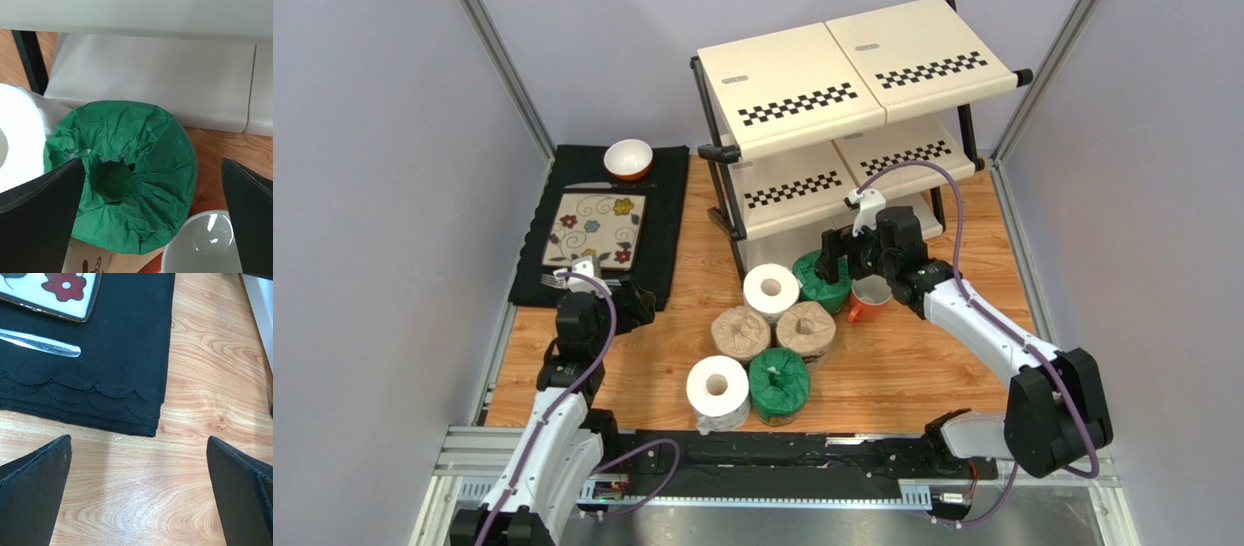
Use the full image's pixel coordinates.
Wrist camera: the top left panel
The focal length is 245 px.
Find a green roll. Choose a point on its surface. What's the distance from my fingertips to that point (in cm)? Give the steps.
Where the fingertips would meet: at (151, 163), depth ≈ 14.9 cm
Green roll: at (158, 142), depth ≈ 16.7 cm
Forward = object depth − fingertip depth = 16.7 − 14.9 = 1.8 cm
Right of the fingertips ≈ 0.5 cm
Down from the fingertips ≈ -1.3 cm
Total distance = √(forward² + right² + down²) = √(1.8² + 0.5² + (-1.3)²) = 2.3 cm
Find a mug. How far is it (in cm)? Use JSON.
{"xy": [206, 238], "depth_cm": 26.4}
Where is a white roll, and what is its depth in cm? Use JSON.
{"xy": [15, 108], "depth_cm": 19.1}
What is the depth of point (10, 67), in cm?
32.7
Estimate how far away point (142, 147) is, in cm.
16.8
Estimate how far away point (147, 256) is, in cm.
27.3
